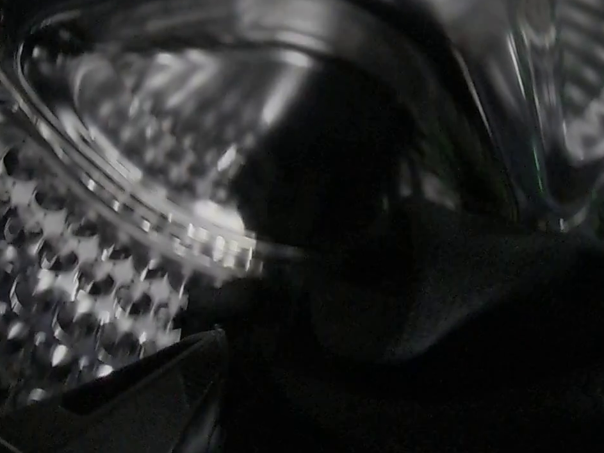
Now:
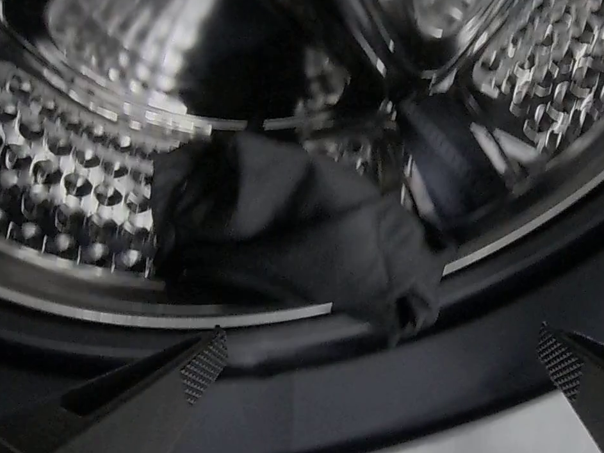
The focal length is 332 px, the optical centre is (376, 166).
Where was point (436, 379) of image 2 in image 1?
out of view
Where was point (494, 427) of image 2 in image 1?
out of view
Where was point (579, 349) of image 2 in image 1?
on the gripper
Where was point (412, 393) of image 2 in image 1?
out of view
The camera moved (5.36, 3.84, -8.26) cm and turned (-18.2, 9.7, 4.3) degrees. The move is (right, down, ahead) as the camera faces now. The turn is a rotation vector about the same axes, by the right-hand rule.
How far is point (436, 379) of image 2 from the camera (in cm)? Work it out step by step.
Same point in image 1: out of view, so can't triangulate
Depth ≈ 14.0 cm
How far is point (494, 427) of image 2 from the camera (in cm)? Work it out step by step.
Same point in image 1: out of view, so can't triangulate
Depth ≈ 12.0 cm
